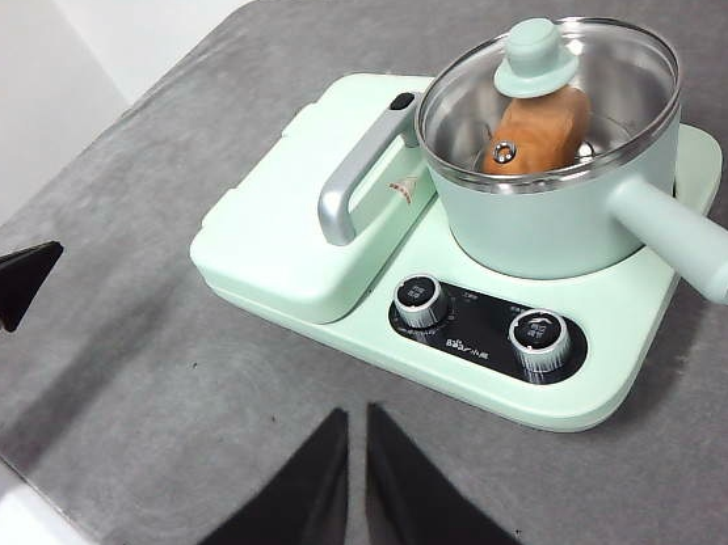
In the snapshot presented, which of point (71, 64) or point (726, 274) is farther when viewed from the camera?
point (71, 64)

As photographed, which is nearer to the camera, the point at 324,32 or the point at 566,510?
the point at 566,510

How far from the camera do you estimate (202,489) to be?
17.41 inches

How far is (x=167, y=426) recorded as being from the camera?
1.617 ft

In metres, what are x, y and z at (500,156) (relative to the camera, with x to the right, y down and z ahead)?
(0.083, -0.071, 0.365)

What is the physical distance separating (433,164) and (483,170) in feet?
0.112

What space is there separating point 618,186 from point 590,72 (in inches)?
3.89

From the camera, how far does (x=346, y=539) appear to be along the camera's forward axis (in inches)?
15.00

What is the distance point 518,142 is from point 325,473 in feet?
1.025

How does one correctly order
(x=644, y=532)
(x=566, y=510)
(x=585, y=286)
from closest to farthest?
(x=644, y=532) → (x=566, y=510) → (x=585, y=286)

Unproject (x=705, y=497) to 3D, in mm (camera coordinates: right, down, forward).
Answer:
(189, 125, 330)

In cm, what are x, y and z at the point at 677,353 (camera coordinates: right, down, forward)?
(20.3, 5.3, 38.8)

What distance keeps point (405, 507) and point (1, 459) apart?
0.585 m

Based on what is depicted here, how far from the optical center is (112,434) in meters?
0.508

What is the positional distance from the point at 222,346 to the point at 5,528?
0.227m

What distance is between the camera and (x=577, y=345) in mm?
352

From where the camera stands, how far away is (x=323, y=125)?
0.541m

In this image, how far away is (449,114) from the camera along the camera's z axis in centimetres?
40.6

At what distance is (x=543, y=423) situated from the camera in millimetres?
343

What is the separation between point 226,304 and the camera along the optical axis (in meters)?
0.566

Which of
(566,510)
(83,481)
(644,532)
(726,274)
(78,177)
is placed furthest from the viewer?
(78,177)

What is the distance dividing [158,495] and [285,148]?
1.022 feet

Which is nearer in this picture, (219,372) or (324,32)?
(219,372)
